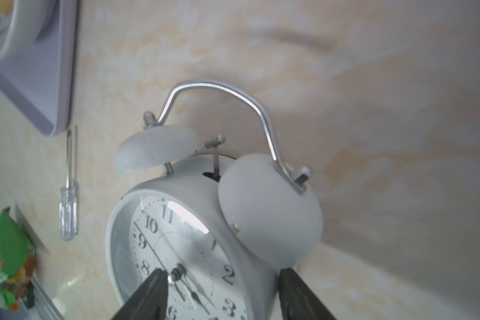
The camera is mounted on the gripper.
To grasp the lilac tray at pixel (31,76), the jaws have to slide left.
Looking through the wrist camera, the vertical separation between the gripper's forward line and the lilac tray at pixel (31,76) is 0.077m up.
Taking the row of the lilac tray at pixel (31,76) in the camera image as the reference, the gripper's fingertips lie below it.
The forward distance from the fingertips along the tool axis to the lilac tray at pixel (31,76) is 0.190m.
